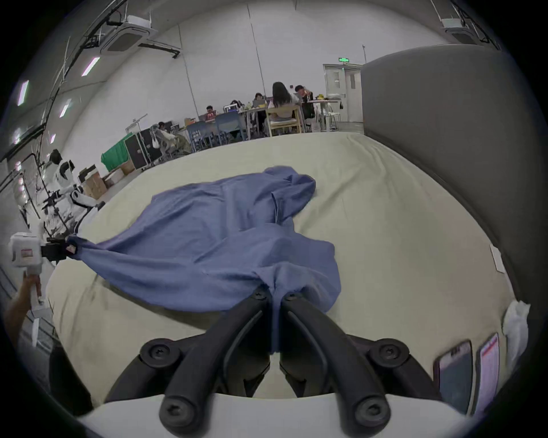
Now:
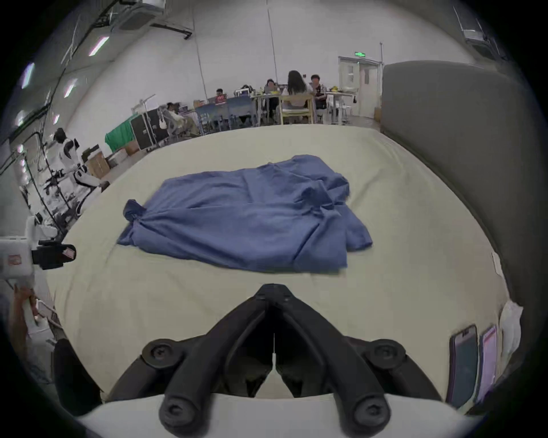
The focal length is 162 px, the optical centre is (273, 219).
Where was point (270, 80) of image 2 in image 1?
[258, 94]
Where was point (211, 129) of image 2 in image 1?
[203, 146]
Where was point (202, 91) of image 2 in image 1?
[193, 109]
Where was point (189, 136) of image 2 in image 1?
[182, 154]
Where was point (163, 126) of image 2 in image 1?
[156, 145]
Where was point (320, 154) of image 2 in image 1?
[298, 160]
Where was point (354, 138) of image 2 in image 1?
[335, 141]
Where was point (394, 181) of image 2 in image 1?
[372, 178]
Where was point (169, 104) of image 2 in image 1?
[160, 124]
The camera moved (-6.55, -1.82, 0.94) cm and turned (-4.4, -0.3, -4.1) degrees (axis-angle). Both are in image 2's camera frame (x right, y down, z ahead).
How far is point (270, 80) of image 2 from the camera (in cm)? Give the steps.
In image 1: (258, 94)
Lens distortion: too large to triangulate
Depth ≈ 349.8 cm
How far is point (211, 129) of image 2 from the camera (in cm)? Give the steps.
In image 1: (203, 146)
Lens distortion: too large to triangulate
Depth ≈ 376.1 cm
